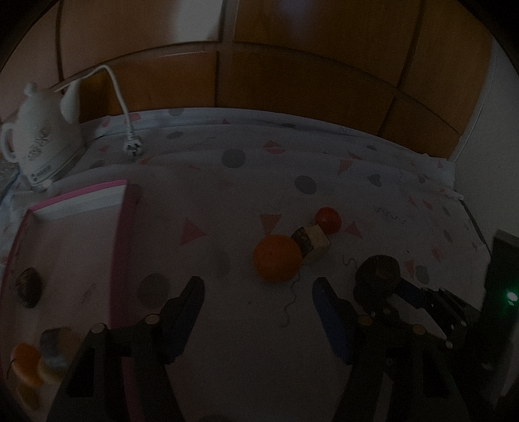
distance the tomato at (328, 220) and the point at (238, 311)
12.7 centimetres.
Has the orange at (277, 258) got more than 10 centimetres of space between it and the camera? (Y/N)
Y.
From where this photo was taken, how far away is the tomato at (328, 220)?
19.9 centimetres.
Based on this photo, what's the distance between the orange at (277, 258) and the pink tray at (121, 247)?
12.9 centimetres.
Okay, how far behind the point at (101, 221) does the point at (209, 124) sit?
16.0 centimetres.
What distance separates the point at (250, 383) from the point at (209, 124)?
37.9 centimetres.
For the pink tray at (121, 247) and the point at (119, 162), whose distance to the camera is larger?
The point at (119, 162).
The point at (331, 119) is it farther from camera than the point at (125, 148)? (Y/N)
Y.
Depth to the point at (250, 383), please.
10.9 centimetres.
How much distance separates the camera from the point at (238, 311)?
14.3 centimetres.
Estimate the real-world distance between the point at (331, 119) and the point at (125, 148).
40.0 centimetres.
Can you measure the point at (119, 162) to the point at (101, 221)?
12.0 centimetres.
